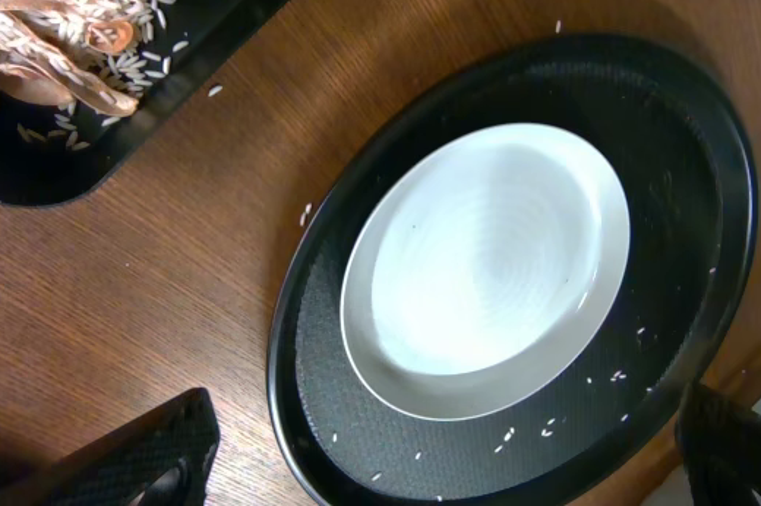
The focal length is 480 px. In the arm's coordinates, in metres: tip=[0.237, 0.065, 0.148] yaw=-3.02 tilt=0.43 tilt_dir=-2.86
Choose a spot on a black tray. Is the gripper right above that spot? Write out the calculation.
Black tray: at (34, 176)
Going straight down, the gripper lands at: (321, 206)
Error right in the picture: about -0.099 m
Error up in the picture: about 0.025 m
Picture right, in the arm's axes = (cos(yaw), sin(yaw)) = (cos(-3.02), sin(-3.02)) = (-0.993, -0.121)
Picture up, in the arm's axes = (-sin(yaw), cos(yaw)) = (0.121, -0.993)
Move = error right * picture right + error up * picture up = -0.099 * (-0.993, -0.121) + 0.025 * (0.121, -0.993) = (0.101, -0.013) m
New position = tip + move = (0.237, 0.065) + (0.101, -0.013) = (0.338, 0.052) m
Distance to move = sqrt(0.101^2 + (-0.013)^2) = 0.102 m
Lined up (within 0.02 m)? 0.102 >= 0.02, so no
